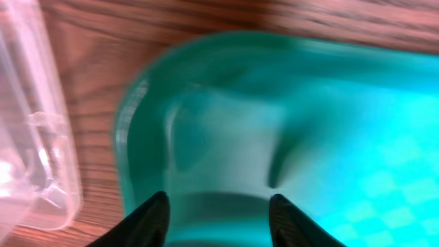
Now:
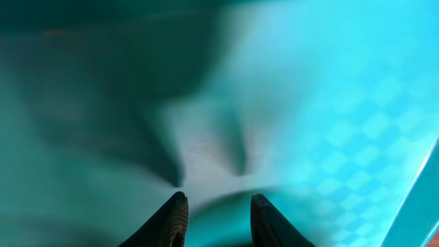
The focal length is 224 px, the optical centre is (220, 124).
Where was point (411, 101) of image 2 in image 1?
out of view
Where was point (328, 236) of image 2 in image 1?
out of view
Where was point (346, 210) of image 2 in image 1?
out of view
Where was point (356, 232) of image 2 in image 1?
out of view
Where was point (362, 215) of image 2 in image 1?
out of view
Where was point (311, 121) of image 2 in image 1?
out of view
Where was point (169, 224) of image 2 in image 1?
on the gripper
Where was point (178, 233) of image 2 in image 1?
on the gripper
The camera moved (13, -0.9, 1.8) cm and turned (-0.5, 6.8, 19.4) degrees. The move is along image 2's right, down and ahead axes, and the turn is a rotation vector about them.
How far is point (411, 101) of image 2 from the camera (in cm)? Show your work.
In image 1: out of view, so can't triangulate
Depth by eye ≈ 9.6 cm
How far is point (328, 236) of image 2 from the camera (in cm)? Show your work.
In image 1: out of view, so can't triangulate
Depth by eye ≈ 14.5 cm
